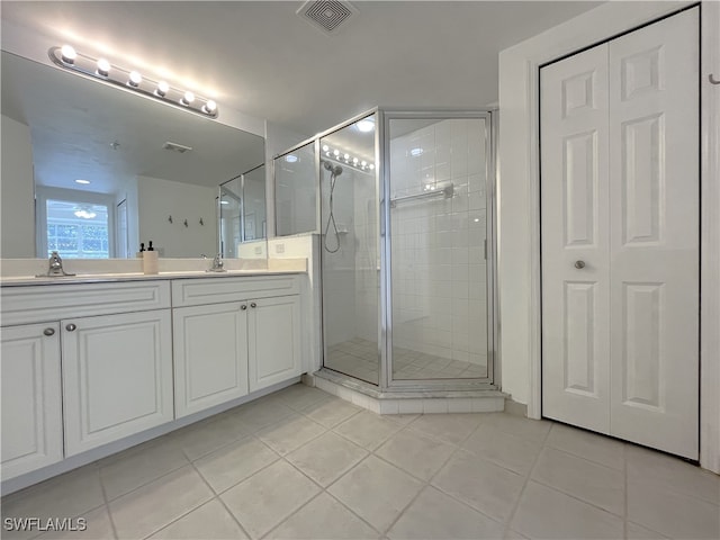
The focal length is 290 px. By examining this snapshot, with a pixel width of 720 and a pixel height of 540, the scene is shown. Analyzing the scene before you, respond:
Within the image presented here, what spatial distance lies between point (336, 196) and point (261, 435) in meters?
1.82

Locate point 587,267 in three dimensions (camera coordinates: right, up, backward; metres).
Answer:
(1.19, 0.01, -1.54)

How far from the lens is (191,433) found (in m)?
1.62

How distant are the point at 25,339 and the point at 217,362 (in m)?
0.79

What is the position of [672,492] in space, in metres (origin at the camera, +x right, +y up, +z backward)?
(1.21, -0.86, -1.14)

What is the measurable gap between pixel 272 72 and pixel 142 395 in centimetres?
204

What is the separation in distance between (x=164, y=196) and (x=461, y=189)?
2.24 metres

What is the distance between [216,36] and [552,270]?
227 centimetres

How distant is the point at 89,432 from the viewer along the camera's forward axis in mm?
1282

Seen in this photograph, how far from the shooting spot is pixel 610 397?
1490 mm

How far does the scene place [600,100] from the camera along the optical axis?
149cm

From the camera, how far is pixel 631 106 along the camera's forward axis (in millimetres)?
1410

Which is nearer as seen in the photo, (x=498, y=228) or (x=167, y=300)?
(x=167, y=300)

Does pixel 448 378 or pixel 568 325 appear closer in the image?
pixel 568 325

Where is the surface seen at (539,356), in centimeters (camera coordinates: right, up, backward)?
(103, -49, -168)

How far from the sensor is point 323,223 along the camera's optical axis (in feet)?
7.91

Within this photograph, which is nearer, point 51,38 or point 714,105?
point 714,105

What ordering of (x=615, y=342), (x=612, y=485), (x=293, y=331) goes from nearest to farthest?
(x=612, y=485), (x=615, y=342), (x=293, y=331)

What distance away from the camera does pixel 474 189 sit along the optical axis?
236cm

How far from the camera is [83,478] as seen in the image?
1277 millimetres

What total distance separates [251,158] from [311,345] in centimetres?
164

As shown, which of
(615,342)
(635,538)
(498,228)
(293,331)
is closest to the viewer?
(635,538)

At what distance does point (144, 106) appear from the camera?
1.92m
